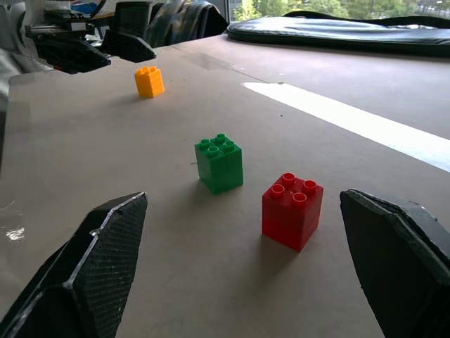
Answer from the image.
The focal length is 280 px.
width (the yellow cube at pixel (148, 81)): 4.3 cm
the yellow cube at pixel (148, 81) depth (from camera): 43.5 cm
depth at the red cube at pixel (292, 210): 17.4 cm
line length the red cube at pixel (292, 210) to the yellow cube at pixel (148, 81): 34.6 cm
